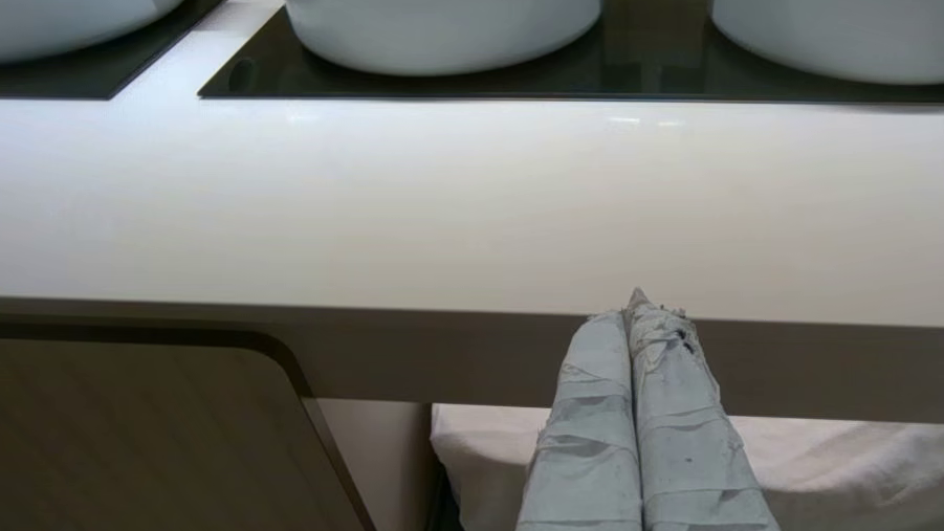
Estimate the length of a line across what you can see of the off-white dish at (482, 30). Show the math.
Real size ≈ 27.5 cm
Endpoints: (295, 30), (587, 30)
Apparent size = 587 − 295 = 292 px
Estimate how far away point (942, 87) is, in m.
0.58
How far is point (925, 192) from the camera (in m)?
0.47
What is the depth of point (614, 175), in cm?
49.2
